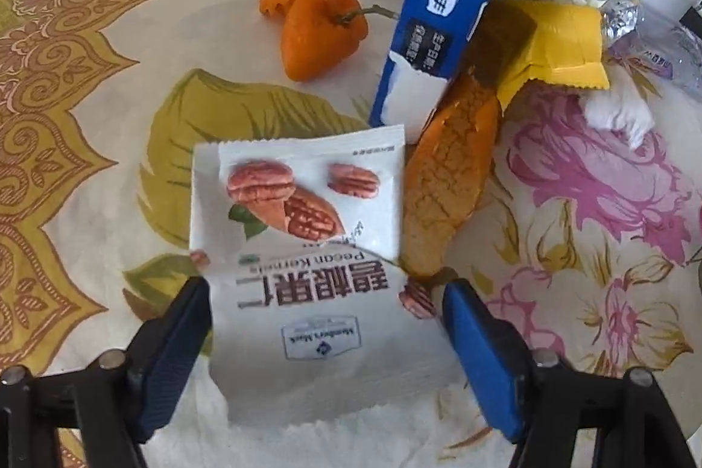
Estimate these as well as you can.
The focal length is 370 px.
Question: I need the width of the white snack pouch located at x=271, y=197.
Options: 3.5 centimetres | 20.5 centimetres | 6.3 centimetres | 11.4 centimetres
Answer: 3.5 centimetres

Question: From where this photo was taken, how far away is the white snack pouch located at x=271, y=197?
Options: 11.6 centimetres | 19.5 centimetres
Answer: 11.6 centimetres

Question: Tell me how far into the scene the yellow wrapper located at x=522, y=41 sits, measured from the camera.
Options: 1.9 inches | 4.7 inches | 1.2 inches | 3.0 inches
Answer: 4.7 inches

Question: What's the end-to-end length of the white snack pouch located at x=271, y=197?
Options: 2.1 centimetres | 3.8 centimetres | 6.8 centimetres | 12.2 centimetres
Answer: 6.8 centimetres

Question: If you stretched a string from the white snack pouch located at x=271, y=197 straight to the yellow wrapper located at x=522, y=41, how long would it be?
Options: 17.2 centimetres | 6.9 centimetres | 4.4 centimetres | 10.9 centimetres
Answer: 10.9 centimetres

